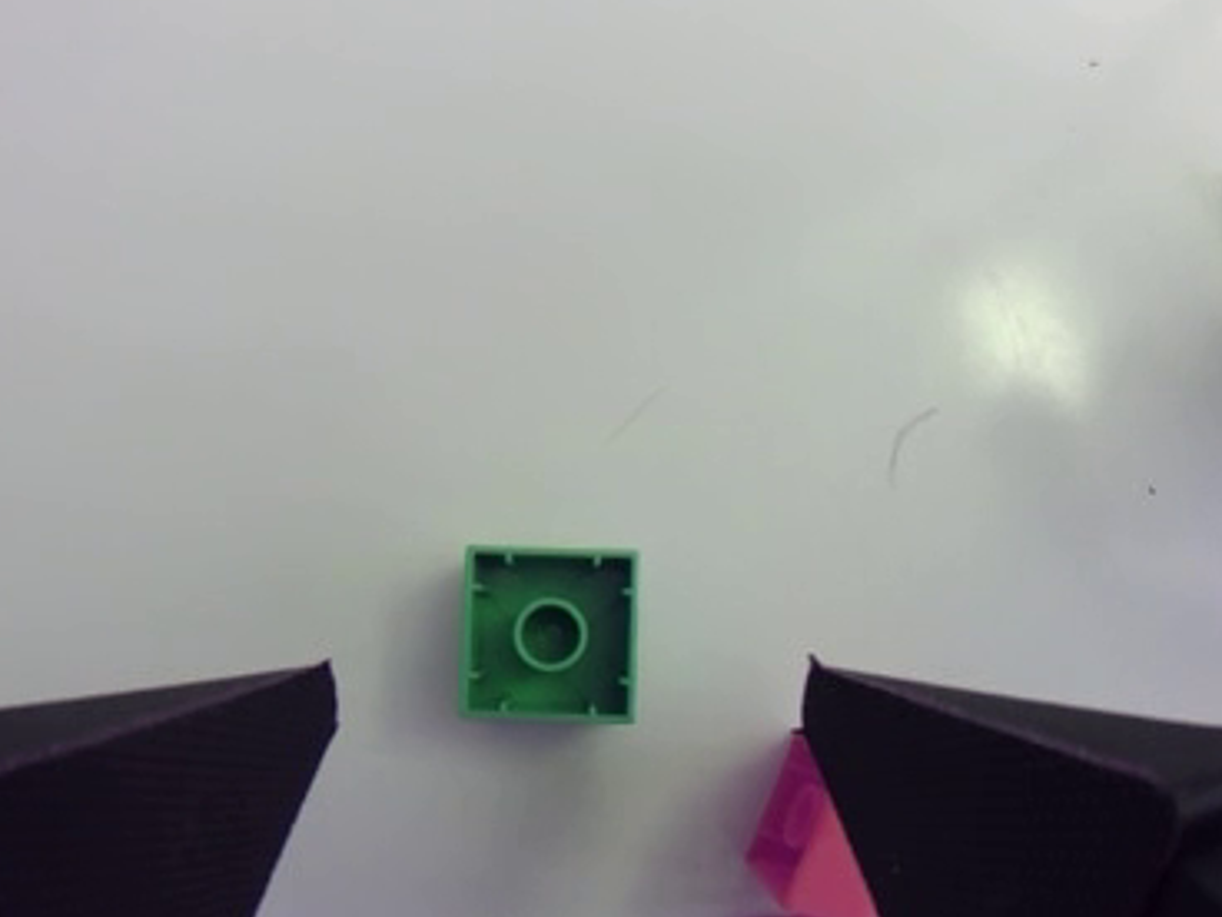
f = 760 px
Prompt: Would a ruler show the small green square brick at (549, 596) as wider than 2 inches? Write 1 for yes and 0 for no.
Response: 0

